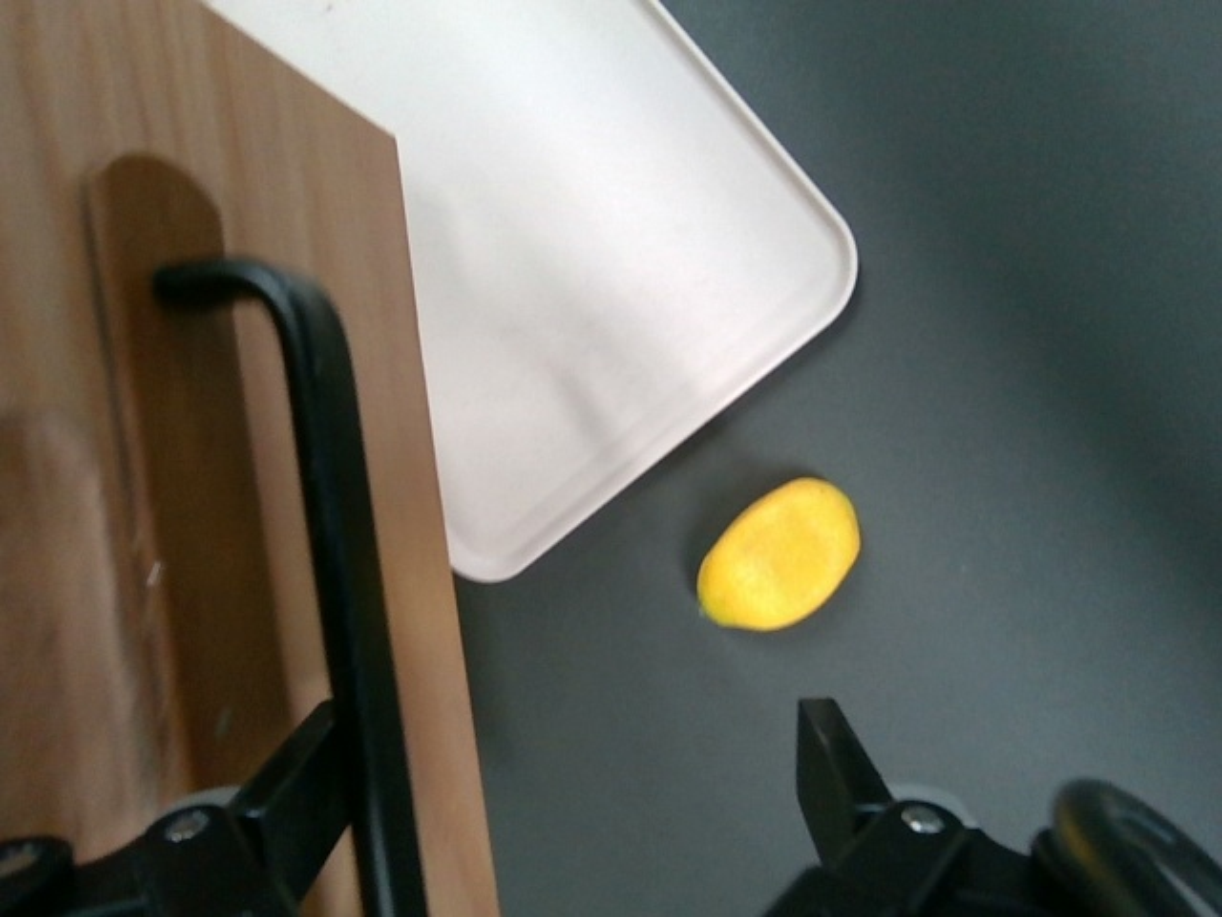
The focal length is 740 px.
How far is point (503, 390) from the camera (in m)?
0.389
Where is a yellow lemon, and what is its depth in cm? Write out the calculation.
Pixel: (787, 553)
Endpoints: (718, 622), (845, 495)
Apparent span = √((845 - 718)² + (622 - 495)²) = 180 px
Actual span ≈ 8.1 cm
Distance = focal length × actual span / apparent span = 740 × 8.1 / 180 = 33.3 cm
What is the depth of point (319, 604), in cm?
12.9
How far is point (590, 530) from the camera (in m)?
0.386
